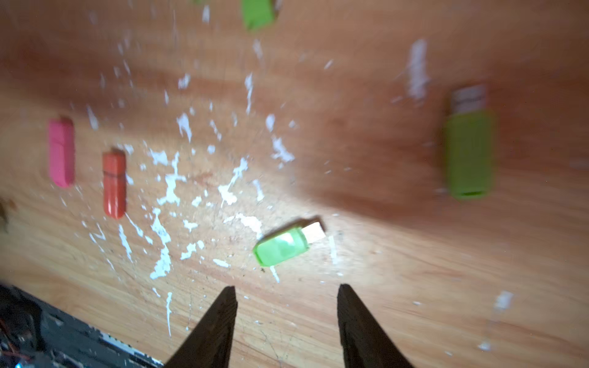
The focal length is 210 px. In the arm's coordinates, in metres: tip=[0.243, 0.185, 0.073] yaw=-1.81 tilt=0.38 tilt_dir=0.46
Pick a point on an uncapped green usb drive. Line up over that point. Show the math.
Uncapped green usb drive: pixel (282, 247)
Where the gripper would land: (309, 238)
Offset right in the picture ~ -0.020 m
Offset up in the picture ~ -0.006 m
Picture right, in the arm's axes = (cos(yaw), sin(yaw)) = (cos(-1.81), sin(-1.81)) = (-0.237, -0.972)
Picture up, in the arm's axes = (-sin(yaw), cos(yaw)) = (0.972, -0.237)
Move = offset right * picture right + offset up * picture up = -0.020 * (-0.237, -0.972) + (-0.006) * (0.972, -0.237) = (-0.001, 0.021) m
Target = tip + move = (0.243, 0.185) + (-0.001, 0.021) = (0.242, 0.206) m
Length of the move = sqrt((-0.001)**2 + 0.021**2) = 0.021 m
Lined up already (within 0.02 m)? 0.021 >= 0.02, so no
